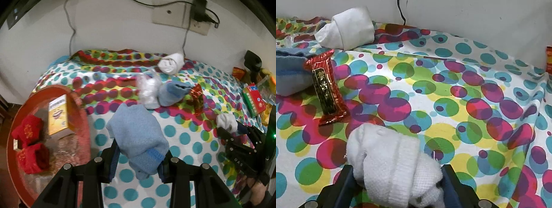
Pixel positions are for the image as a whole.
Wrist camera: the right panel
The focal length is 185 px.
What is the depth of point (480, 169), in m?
0.129
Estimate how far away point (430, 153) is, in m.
0.140
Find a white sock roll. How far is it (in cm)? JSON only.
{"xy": [394, 164], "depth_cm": 9.5}
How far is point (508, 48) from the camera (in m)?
0.234
